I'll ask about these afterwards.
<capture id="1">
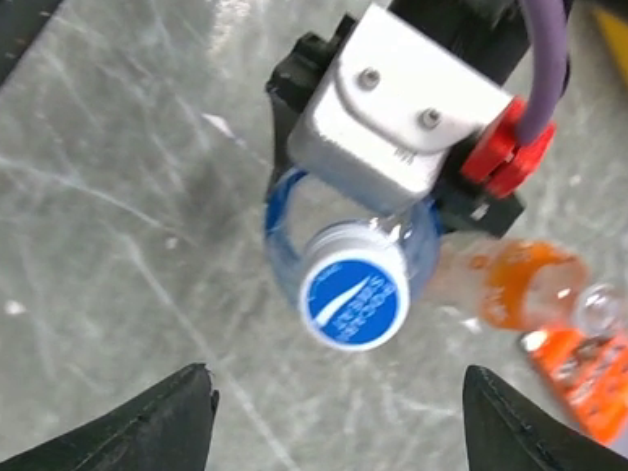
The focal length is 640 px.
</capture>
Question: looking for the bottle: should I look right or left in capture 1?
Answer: Right

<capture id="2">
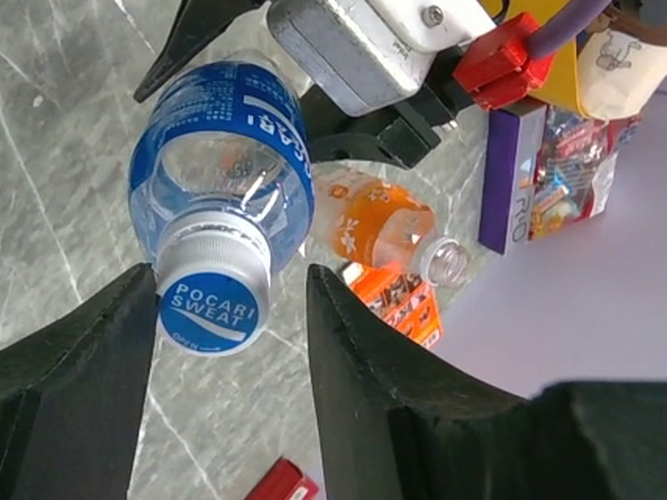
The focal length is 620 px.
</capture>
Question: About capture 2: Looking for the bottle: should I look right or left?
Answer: Left

